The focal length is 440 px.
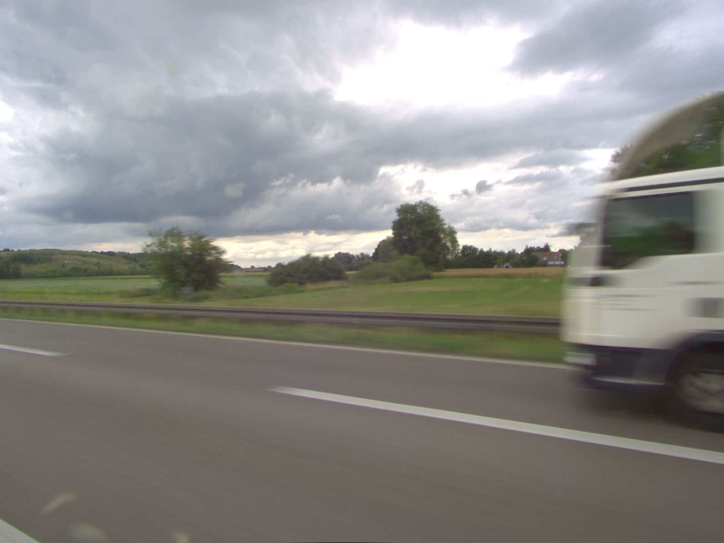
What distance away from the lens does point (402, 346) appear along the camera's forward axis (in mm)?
9713

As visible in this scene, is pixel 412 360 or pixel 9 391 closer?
pixel 9 391

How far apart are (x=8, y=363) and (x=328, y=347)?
6.22 m

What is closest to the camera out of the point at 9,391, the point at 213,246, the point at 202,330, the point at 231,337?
the point at 9,391

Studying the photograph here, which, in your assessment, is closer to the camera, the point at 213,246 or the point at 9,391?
the point at 9,391

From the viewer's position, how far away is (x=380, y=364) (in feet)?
26.1

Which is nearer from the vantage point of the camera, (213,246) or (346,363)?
(346,363)

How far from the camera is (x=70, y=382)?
6.58 metres

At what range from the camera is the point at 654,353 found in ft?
15.4

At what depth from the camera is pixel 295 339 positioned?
10.9 m

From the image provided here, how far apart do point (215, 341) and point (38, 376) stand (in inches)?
168

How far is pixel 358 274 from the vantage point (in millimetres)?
77947

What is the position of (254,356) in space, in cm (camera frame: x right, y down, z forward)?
(-214, 163, 869)

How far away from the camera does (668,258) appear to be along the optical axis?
13.8ft

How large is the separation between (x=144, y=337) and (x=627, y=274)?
36.9 ft

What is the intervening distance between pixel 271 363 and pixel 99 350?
4546 mm

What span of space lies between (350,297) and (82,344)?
85.8 ft

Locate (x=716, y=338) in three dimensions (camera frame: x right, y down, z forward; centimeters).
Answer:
(338, 62, 441)

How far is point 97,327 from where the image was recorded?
564 inches

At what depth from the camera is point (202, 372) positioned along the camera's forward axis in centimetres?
730

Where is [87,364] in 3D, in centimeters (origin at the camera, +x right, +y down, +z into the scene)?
(-506, 164, 792)

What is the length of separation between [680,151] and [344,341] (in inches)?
282

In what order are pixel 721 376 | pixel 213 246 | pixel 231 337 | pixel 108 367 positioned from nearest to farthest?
pixel 721 376 → pixel 108 367 → pixel 231 337 → pixel 213 246
